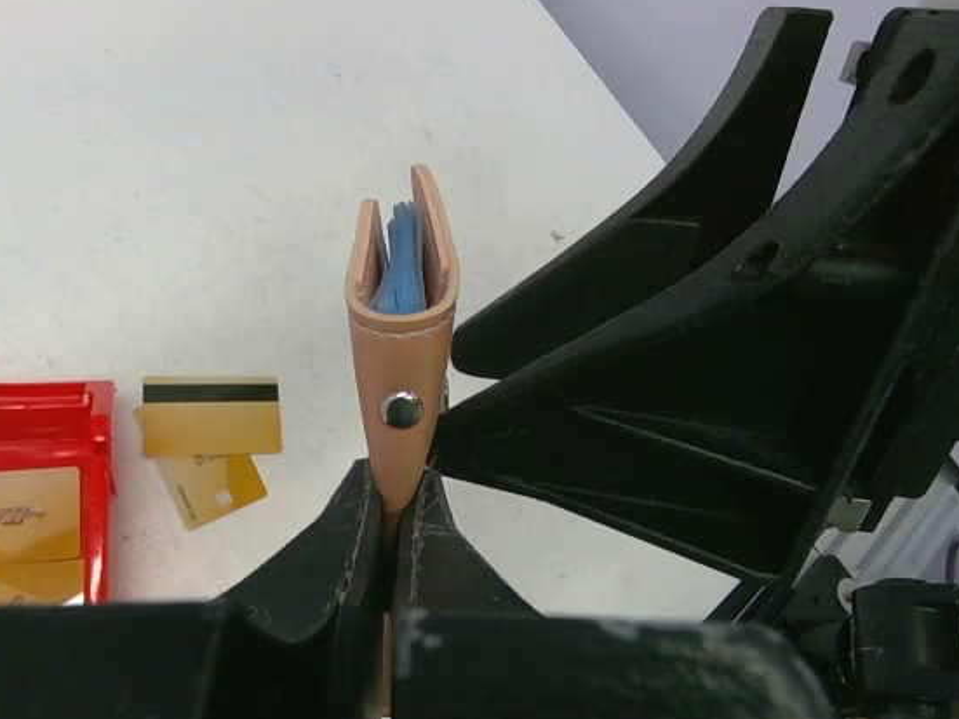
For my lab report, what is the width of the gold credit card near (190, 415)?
To grasp the gold credit card near (190, 415), the gripper must open about 4.9 centimetres.
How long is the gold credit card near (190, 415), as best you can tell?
From one end to the other, the gold credit card near (190, 415) is roughly 8.7 centimetres.
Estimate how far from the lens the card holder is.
The card holder appears at a camera distance of 10.6 centimetres.
